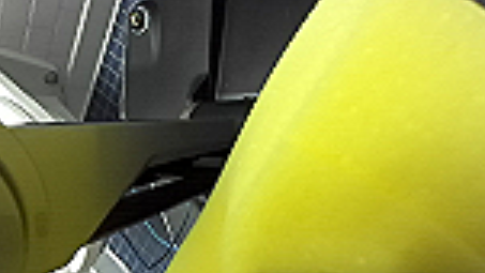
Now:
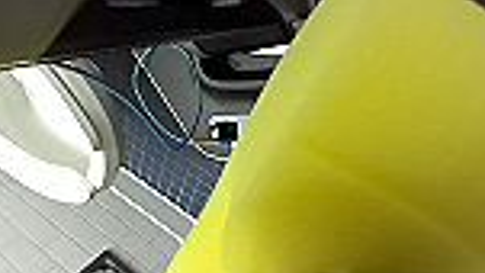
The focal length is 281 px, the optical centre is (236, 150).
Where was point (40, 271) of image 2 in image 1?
out of view
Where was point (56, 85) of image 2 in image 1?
hidden
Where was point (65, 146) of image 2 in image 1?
hidden
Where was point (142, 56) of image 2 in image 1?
hidden
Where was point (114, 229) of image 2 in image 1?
out of view
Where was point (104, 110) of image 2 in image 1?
hidden
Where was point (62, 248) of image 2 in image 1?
out of view
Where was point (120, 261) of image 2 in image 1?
out of view
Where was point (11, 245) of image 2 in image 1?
out of view
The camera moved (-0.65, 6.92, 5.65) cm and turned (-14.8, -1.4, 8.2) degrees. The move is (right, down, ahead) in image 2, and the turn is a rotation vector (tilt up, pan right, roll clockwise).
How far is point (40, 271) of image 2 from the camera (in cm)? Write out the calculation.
In image 1: out of view, so can't triangulate
Estimated depth ≈ 85.5 cm
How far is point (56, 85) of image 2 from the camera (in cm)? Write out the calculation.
In image 1: hidden, so can't triangulate
Estimated depth ≈ 49.2 cm
